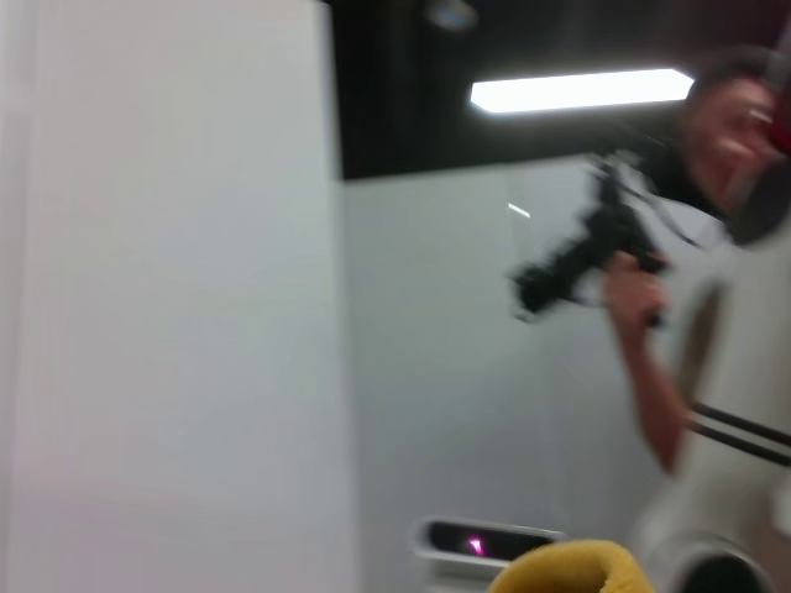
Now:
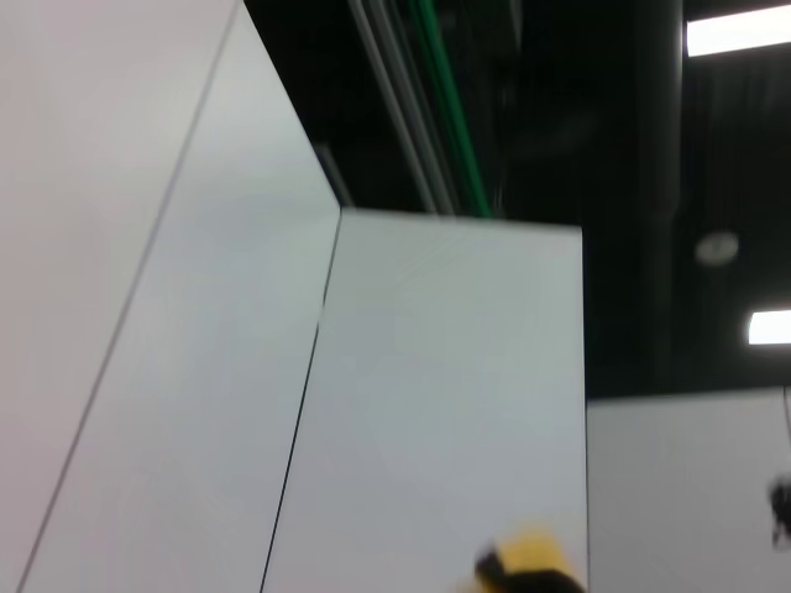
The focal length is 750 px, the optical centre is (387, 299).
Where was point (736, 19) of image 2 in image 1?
out of view
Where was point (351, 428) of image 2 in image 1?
[94, 240]
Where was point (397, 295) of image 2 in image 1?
[134, 83]
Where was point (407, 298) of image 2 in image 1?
[147, 86]
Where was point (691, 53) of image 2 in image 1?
out of view
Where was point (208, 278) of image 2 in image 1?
out of view
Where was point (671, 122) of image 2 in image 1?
out of view
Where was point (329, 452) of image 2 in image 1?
[70, 270]
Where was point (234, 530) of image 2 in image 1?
out of view
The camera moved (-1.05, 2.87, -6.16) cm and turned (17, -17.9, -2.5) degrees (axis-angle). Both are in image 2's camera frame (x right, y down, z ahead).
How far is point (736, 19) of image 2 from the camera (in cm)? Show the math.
Match in image 1: out of view, so can't triangulate
Depth by eye ≈ 241.3 cm
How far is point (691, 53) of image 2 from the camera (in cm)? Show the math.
Match in image 1: out of view, so can't triangulate
Depth by eye ≈ 257.2 cm
